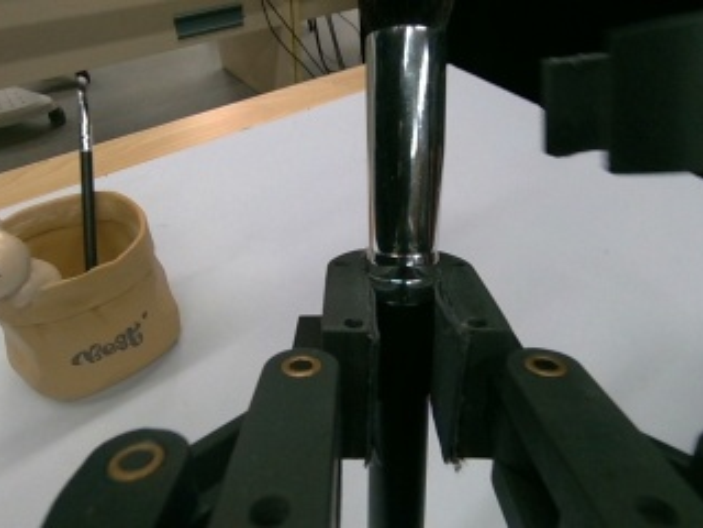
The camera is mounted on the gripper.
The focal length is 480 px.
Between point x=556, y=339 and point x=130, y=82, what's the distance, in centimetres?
About 212.0 cm
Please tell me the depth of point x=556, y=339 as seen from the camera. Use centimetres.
About 27.6 cm
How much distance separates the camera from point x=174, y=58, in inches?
About 83.9 in
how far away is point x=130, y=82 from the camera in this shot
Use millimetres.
About 1951 mm
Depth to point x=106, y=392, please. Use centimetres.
About 24.8 cm
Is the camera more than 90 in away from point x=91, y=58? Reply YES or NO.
NO
